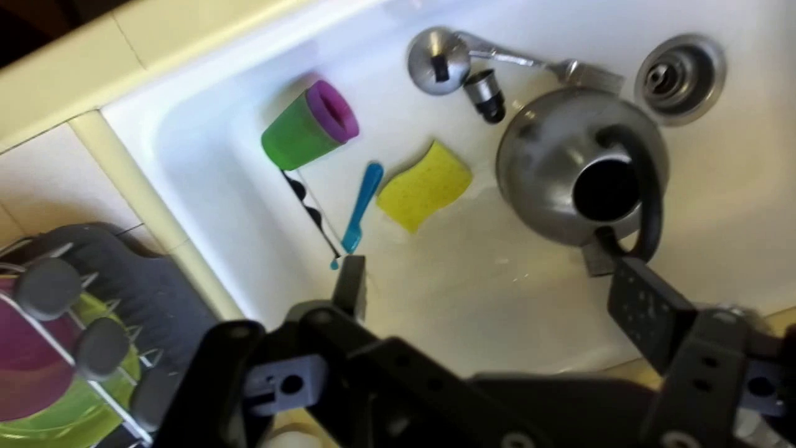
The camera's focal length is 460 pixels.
Would the green cup go between two walls 5 inches apart?
1: No
2: Yes
Answer: 2
How long is the yellow sponge in actual size? No need to be exact.
Answer: 5 inches
How wide does the yellow sponge measure? No need to be exact.
Answer: 3 inches
Compute the depth of the green cup in camera coordinates.
1: 20 inches
2: 49 inches
3: 31 inches
Answer: 1
How long is the green cup from one end to the other?
1: 4 inches
2: 3 inches
3: 6 inches
Answer: 1
Between the dish rack and the drain, what's closest to the camera?
1: the dish rack
2: the drain
Answer: 1
